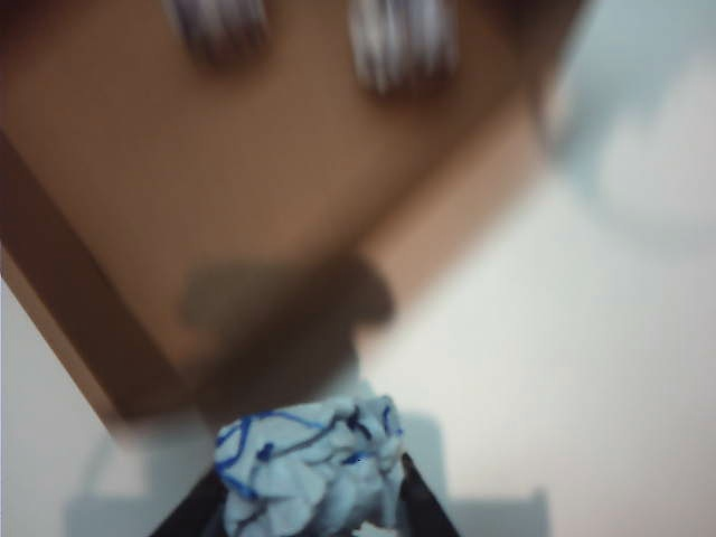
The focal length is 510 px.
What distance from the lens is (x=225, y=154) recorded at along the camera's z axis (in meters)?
0.22

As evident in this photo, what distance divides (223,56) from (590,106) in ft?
0.51

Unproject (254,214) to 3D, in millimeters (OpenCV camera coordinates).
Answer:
(-48, -23, 214)

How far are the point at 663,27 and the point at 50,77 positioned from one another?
0.866 ft

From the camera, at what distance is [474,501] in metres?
0.20

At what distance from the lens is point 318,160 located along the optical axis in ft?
0.70

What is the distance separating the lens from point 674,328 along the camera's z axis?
0.665ft

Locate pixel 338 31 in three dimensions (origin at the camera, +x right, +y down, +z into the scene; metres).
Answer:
(-0.012, -0.101, 0.217)

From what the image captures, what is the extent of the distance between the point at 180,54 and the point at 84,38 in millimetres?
44

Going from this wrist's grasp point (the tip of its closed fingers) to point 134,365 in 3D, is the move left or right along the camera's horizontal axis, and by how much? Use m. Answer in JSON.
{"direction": "left", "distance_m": 0.072}

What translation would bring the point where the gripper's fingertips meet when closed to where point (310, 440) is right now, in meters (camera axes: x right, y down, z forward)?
(-0.001, -0.008, -0.007)

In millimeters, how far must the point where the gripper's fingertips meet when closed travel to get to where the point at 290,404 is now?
115

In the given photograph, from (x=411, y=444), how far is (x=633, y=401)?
89 millimetres

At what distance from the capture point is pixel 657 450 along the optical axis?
0.20 metres

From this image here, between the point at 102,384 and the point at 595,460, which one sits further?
the point at 595,460

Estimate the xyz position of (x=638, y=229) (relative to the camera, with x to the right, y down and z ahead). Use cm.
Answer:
(11.0, -1.6, 20.8)

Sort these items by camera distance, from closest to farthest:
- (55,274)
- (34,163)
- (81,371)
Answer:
(81,371) → (55,274) → (34,163)

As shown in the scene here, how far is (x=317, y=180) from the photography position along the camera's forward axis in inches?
8.40

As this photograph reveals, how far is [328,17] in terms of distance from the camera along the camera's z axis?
217 millimetres

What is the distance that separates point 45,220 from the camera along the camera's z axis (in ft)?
0.64

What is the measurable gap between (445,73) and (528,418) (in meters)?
0.14

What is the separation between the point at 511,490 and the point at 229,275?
0.463 feet

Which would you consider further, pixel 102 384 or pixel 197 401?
pixel 197 401

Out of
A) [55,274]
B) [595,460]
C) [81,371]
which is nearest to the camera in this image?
[81,371]

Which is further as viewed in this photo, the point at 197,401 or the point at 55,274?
the point at 197,401

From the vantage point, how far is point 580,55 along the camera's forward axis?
214mm

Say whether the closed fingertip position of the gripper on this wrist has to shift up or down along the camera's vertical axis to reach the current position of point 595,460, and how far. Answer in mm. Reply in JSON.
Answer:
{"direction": "down", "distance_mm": 36}
